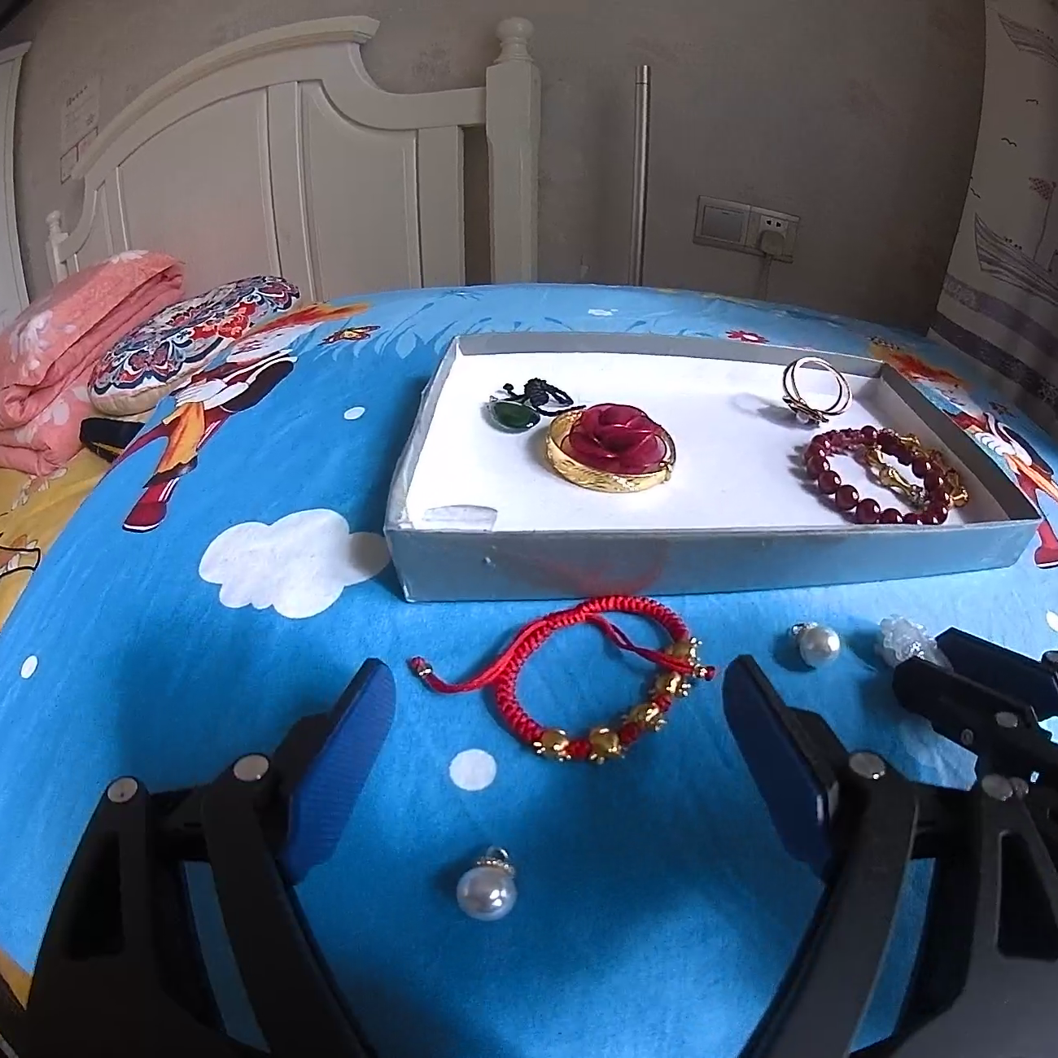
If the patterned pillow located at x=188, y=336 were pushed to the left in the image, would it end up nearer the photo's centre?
no

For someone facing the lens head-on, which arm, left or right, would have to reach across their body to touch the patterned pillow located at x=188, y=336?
left

